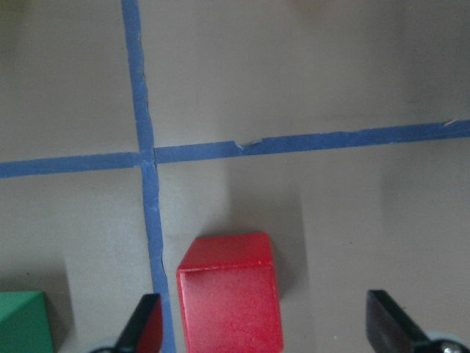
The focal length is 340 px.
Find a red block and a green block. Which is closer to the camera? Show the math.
Red block: at (225, 275), depth ~ 16.8 cm
Green block: at (25, 334), depth ~ 20.3 cm
Comparison: 16.8 < 20.3
Closer to the camera: red block
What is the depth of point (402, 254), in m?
0.210
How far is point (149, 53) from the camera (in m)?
0.201
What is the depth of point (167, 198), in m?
0.212
